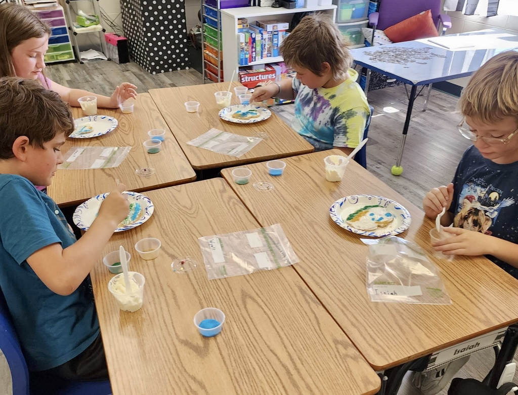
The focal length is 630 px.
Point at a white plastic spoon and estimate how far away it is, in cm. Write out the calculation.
Pixel: (124, 267)
Opposite edges: (121, 245), (128, 291)
Size in the image = √((128 - 121)² + (291 - 245)²) = 47 px
Real size ≈ 9.2 cm
Depth = focal length × real size / size in the image = 630 × 9.2 / 47 = 123.3 cm
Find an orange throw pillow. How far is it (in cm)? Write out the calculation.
Pixel: (413, 28)
Opposite edges: (386, 35), (433, 23)
Size in the image = √((433 - 386)² + (35 - 23)²) = 49 px
Real size ≈ 29.8 cm
Depth = focal length × real size / size in the image = 630 × 29.8 / 49 = 383.1 cm
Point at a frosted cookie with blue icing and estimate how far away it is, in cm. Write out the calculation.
Pixel: (370, 218)
Opposite edges: (345, 220), (393, 215)
Size in the image = √((393 - 345)² + (220 - 215)²) = 48 px
Real size ≈ 12.0 cm
Depth = focal length × real size / size in the image = 630 × 12.0 / 48 = 157.5 cm
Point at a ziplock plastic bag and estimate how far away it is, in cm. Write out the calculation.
Pixel: (246, 251)
Opposite edges: (203, 257), (291, 247)
Size in the image = √((291 - 203)² + (257 - 247)²) = 89 px
Real size ≈ 20.1 cm
Depth = focal length × real size / size in the image = 630 × 20.1 / 89 = 142.3 cm
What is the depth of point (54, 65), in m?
4.652
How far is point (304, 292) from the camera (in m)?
1.318
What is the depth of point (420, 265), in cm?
138.1
